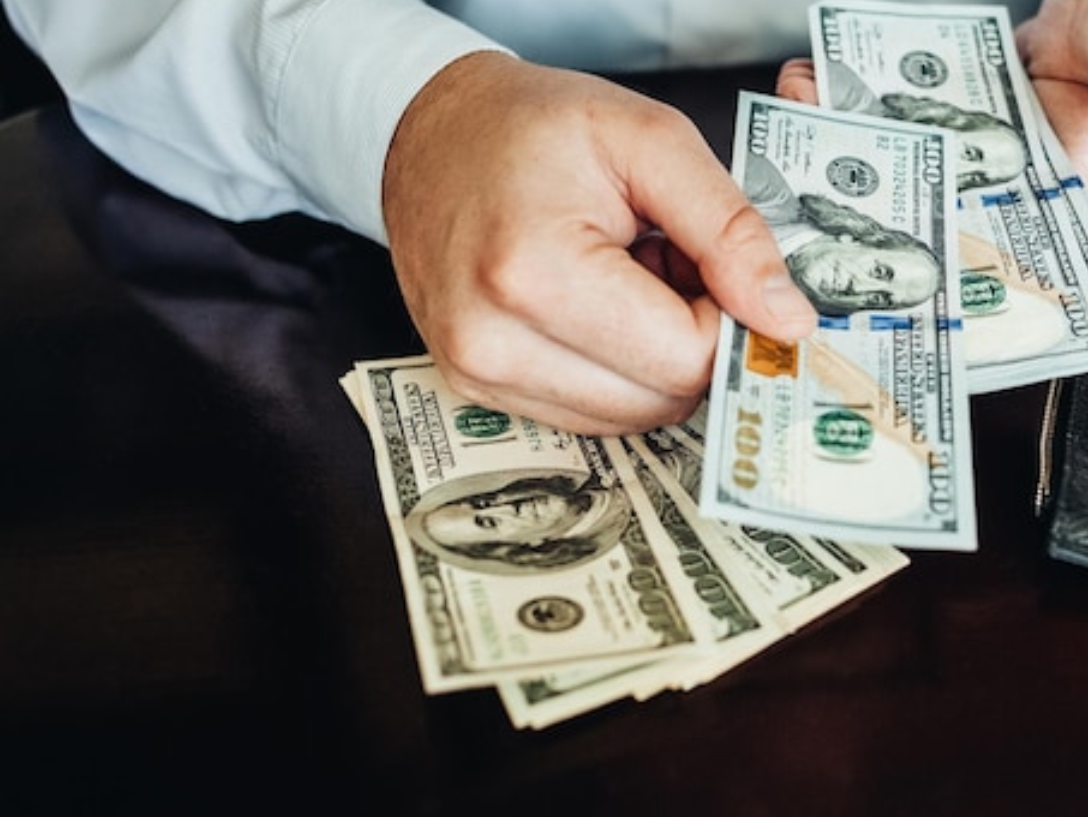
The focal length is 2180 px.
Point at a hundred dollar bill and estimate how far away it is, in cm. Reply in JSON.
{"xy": [865, 347], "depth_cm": 65.7}
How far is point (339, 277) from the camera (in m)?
0.726
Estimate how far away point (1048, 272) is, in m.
0.701
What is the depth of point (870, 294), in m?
0.673
